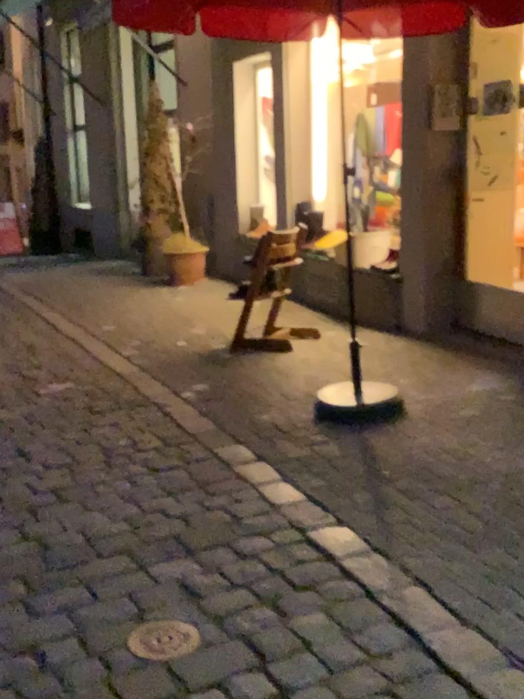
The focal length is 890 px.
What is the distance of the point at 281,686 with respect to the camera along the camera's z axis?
85.6 inches

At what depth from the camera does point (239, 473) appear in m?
3.59

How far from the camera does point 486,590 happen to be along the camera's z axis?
2.55 metres

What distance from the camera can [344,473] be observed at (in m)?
3.50

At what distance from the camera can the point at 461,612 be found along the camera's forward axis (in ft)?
8.05

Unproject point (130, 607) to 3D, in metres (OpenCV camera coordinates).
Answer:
(-0.37, 0.73, 2.57)

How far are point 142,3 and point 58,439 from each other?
1924 millimetres

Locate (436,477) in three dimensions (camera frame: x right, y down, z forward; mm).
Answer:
(661, 485, 3365)

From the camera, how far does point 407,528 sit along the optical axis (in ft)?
9.79

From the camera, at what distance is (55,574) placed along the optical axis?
2.78 metres

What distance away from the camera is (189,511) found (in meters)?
3.25

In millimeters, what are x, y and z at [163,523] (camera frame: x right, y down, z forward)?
(-341, 607, 3147)

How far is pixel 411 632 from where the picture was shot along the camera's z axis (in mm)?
2381
